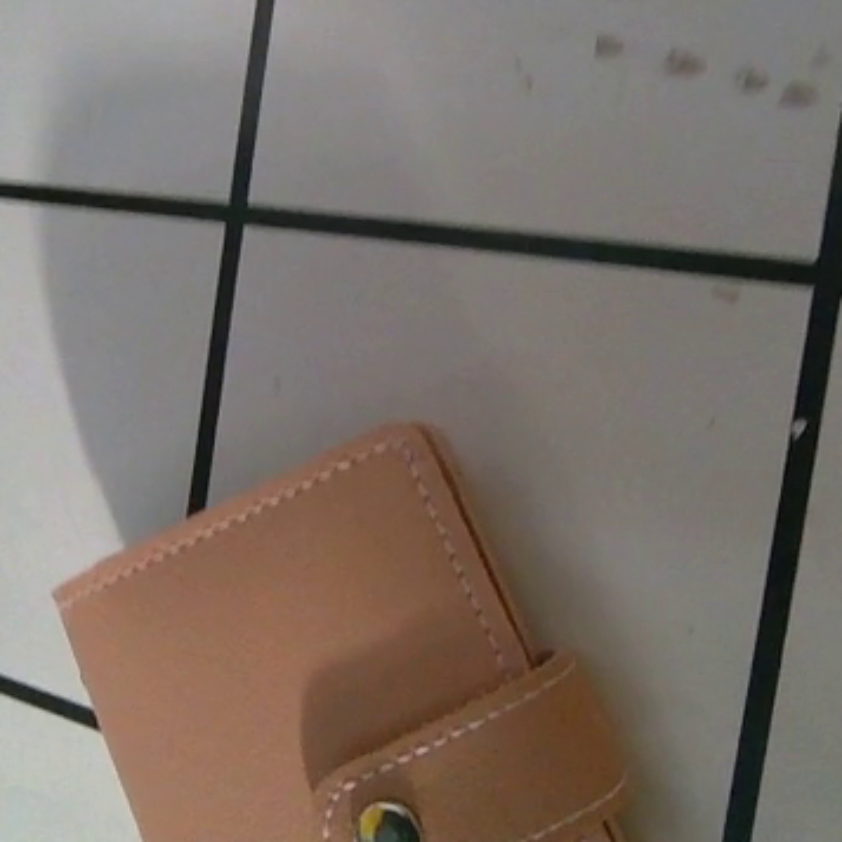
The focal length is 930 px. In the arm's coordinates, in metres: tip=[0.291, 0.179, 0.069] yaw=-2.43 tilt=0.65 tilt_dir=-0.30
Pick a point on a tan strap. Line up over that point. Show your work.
Tan strap: pixel (505, 779)
Going straight down, the gripper lands at: (559, 608)
Offset right in the image: about -0.003 m
Offset up in the image: about -0.020 m
Image right, in the arm's axes = (cos(yaw), sin(yaw)) = (cos(-2.43), sin(-2.43)) = (-0.757, -0.653)
Image up, in the arm's axes = (-sin(yaw), cos(yaw)) = (0.653, -0.757)
Move = offset right * image right + offset up * image up = -0.003 * (-0.757, -0.653) + (-0.020) * (0.653, -0.757) = (-0.011, 0.017) m
Target = tip + move = (0.291, 0.179) + (-0.011, 0.017) = (0.280, 0.196) m
Distance to move = sqrt((-0.011)^2 + 0.017^2) = 0.02025 m
Lined up to begin with (within 0.02 m)? 0.02025 >= 0.02, so no
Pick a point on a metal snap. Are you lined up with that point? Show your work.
Metal snap: pixel (390, 838)
Going straight down, the gripper lands at: (559, 608)
Offset right in the image: about -0.018 m
Offset up in the image: about -0.029 m
Image right, in the arm's axes = (cos(yaw), sin(yaw)) = (cos(-2.43), sin(-2.43)) = (-0.757, -0.653)
Image up, in the arm's axes = (-sin(yaw), cos(yaw)) = (0.653, -0.757)
Move = offset right * image right + offset up * image up = -0.018 * (-0.757, -0.653) + (-0.029) * (0.653, -0.757) = (-0.005, 0.034) m
Target = tip + move = (0.291, 0.179) + (-0.005, 0.034) = (0.286, 0.213) m
Distance to move = sqrt((-0.005)^2 + 0.034^2) = 0.034 m
Lined up (within 0.02 m)? 0.034 >= 0.02, so no
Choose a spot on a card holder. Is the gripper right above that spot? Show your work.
Card holder: pixel (343, 734)
Going straight down, the gripper lands at: (559, 608)
Offset right in the image: about -0.030 m
Offset up in the image: about -0.018 m
Image right, in the arm's axes = (cos(yaw), sin(yaw)) = (cos(-2.43), sin(-2.43)) = (-0.757, -0.653)
Image up, in the arm's axes = (-sin(yaw), cos(yaw)) = (0.653, -0.757)
Move = offset right * image right + offset up * image up = -0.030 * (-0.757, -0.653) + (-0.018) * (0.653, -0.757) = (0.011, 0.033) m
Target = tip + move = (0.291, 0.179) + (0.011, 0.033) = (0.302, 0.212) m
Distance to move = sqrt(0.011^2 + 0.033^2) = 0.035 m
Lined up (within 0.02 m)? 0.035 >= 0.02, so no
